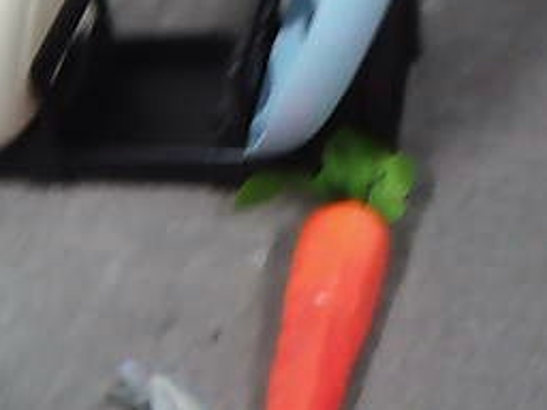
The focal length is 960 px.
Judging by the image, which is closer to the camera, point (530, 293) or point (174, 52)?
point (530, 293)

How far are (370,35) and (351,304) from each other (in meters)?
0.109

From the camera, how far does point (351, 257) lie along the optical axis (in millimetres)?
410

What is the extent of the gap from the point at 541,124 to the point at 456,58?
0.219 ft

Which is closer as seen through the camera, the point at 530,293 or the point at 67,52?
the point at 530,293

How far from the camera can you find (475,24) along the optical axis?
550 millimetres

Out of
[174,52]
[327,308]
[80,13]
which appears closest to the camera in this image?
[327,308]

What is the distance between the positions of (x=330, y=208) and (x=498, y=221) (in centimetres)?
8.0

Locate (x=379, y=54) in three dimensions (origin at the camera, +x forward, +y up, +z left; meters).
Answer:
(0.427, 0.065, -0.045)

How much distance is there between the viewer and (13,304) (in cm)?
46.4

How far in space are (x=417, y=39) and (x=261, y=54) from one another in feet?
0.317

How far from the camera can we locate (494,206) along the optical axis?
45.9 centimetres

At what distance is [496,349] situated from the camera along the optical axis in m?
0.407

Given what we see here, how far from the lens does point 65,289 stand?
46.5cm

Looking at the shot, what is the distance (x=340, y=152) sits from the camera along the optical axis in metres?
0.450

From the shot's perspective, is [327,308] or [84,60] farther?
[84,60]

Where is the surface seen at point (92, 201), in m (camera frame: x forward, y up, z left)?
(0.505, 0.002, 0.096)

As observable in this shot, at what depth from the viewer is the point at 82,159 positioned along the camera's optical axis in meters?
0.504

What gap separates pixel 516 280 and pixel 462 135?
0.094 m

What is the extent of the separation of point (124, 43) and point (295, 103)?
196 millimetres

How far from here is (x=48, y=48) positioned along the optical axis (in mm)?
481

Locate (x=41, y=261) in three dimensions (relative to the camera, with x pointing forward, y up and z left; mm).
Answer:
(481, -29, 118)

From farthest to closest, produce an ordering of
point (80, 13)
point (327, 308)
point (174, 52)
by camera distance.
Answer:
point (174, 52) > point (80, 13) > point (327, 308)
